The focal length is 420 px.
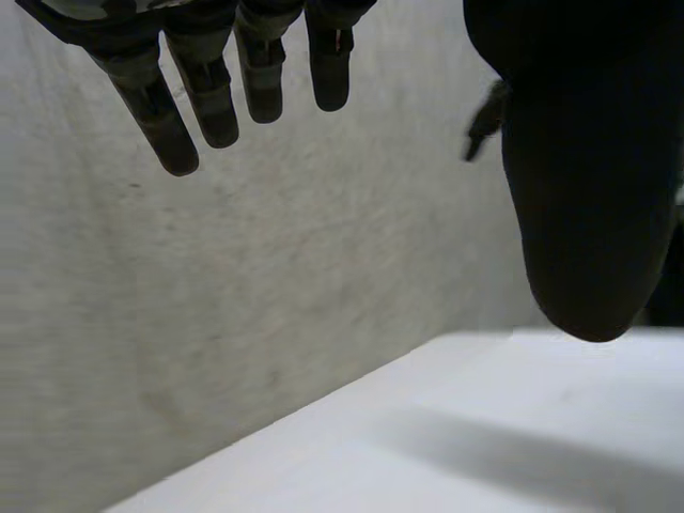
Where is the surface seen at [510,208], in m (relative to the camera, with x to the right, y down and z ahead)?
(0.483, -0.148, 1.209)

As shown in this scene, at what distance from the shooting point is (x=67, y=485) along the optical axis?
0.534m

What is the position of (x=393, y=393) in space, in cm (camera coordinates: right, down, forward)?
(8.3, 21.9, 68.6)

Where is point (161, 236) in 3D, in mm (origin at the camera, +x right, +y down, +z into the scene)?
(-277, -36, 639)

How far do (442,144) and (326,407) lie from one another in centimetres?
70.6

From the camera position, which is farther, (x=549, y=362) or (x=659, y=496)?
(x=549, y=362)

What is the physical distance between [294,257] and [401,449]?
0.392 meters

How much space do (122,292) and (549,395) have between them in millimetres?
599

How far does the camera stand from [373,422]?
594 mm

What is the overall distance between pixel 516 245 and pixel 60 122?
3.629 feet

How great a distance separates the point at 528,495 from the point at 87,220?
0.623 m

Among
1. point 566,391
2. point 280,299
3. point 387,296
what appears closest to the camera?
point 566,391

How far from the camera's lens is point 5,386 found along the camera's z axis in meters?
0.510

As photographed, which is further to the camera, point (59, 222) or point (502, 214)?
point (502, 214)

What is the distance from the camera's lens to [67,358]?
55.1cm

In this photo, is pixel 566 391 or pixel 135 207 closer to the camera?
pixel 566 391

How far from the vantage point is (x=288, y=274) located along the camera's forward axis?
0.760 m

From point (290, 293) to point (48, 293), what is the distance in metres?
0.361

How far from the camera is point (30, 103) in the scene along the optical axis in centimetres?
56.0

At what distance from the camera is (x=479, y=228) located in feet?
3.647

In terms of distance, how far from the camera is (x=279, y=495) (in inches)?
18.42

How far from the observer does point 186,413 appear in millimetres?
629

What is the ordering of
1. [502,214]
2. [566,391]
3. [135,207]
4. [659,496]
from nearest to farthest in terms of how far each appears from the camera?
[659,496] < [566,391] < [135,207] < [502,214]
